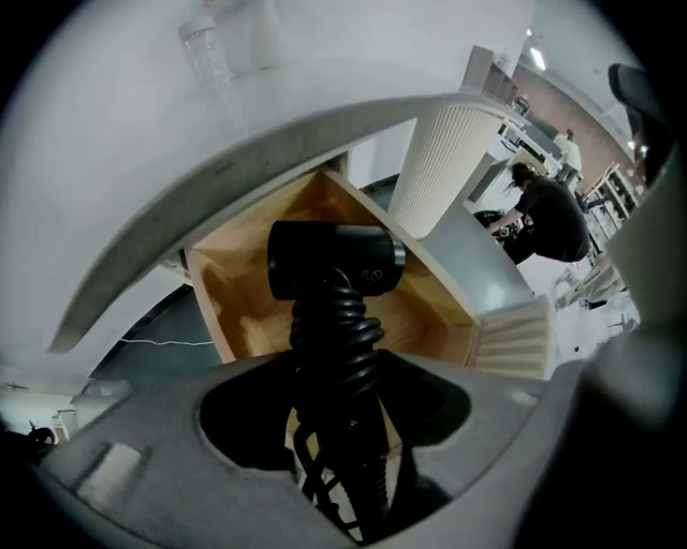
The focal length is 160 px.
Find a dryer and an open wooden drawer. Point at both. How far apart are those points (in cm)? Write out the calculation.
Dryer: pixel (333, 261), depth ~ 10.7 cm
Open wooden drawer: pixel (238, 292), depth ~ 22.0 cm
Gap in the image plane ~ 15.4 cm
Depth gap = 22.0 - 10.7 = 11.3 cm
Straight-line distance = sqrt(gap in the image plane**2 + depth gap**2) = sqrt(15.4**2 + 11.3**2) = 19.1 cm
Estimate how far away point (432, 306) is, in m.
0.19
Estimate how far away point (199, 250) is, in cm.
16.2
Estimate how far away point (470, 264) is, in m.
0.81
